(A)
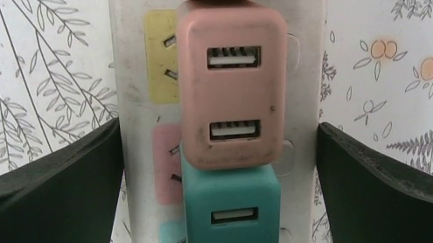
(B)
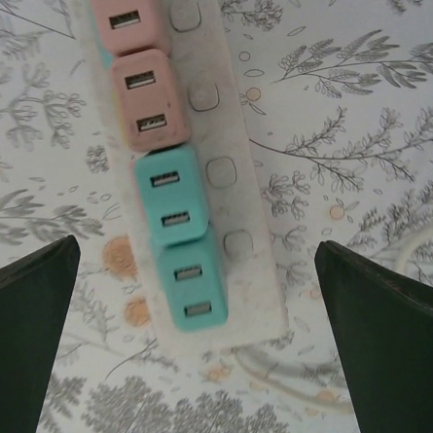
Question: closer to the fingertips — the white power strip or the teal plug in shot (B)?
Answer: teal plug

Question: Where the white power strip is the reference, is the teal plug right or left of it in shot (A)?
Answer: left

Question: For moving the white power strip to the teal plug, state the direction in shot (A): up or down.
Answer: down

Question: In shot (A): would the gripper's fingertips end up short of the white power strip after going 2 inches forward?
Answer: nope

